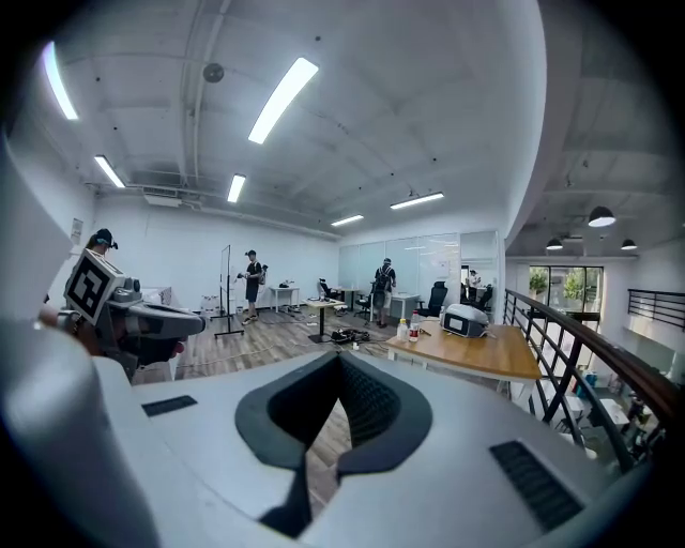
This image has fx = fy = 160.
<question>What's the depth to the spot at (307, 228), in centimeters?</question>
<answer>Around 548.7cm.</answer>
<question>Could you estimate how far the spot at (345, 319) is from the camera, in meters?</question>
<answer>Around 4.413m.</answer>
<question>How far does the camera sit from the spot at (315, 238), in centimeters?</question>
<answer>Around 611.8cm.</answer>
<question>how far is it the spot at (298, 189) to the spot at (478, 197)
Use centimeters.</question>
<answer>Around 485.7cm.</answer>
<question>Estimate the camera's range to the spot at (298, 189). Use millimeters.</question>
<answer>Around 4347mm.</answer>
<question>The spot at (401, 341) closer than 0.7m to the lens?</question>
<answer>No.</answer>
